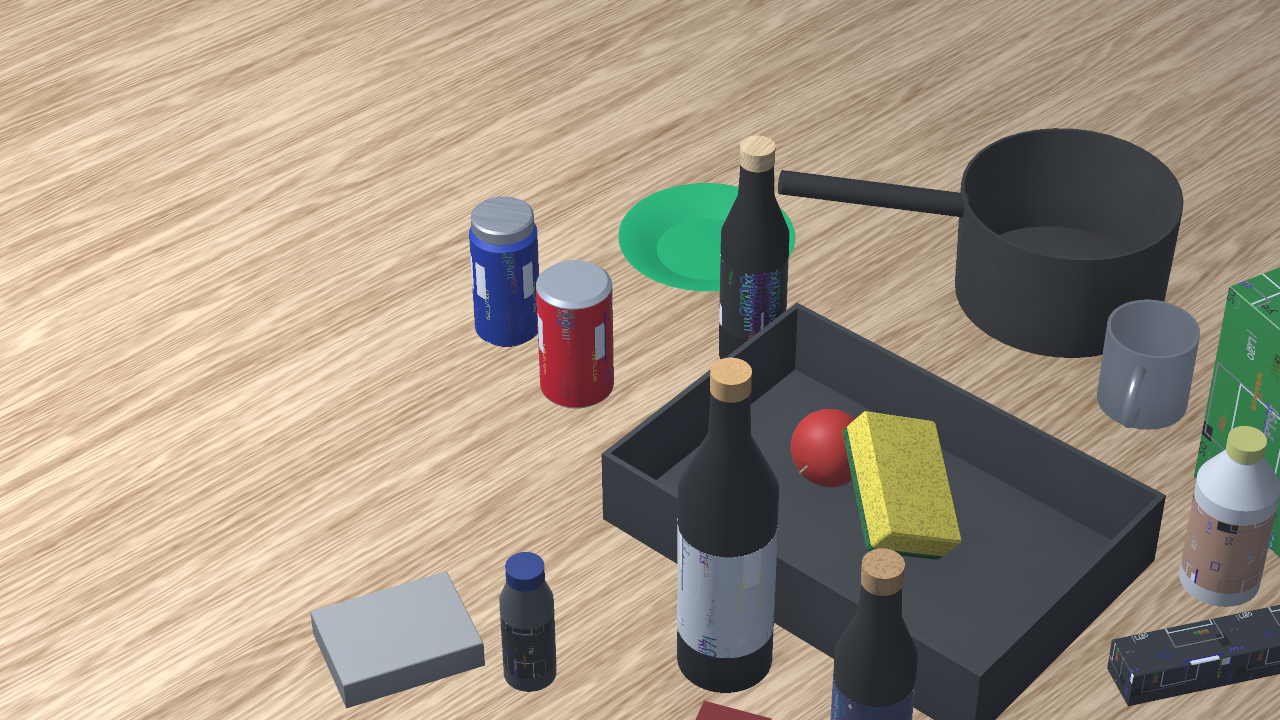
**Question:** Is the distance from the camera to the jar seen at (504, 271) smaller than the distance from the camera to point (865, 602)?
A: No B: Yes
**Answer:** A

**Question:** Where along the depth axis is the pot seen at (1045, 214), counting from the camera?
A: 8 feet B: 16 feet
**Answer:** A

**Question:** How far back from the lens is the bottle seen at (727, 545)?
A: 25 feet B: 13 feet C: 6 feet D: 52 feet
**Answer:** C

